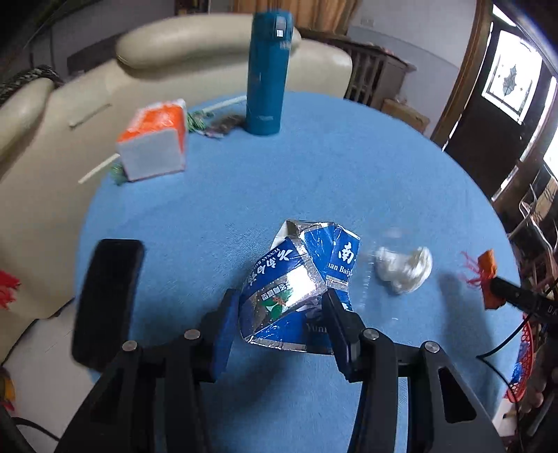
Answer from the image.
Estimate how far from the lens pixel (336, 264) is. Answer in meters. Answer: 0.125
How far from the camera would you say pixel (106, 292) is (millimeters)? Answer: 159
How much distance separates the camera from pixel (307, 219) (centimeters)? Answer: 24.5
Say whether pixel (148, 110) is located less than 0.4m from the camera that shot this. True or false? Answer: true
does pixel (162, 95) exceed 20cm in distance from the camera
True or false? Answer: true
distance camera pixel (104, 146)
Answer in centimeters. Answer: 34.7
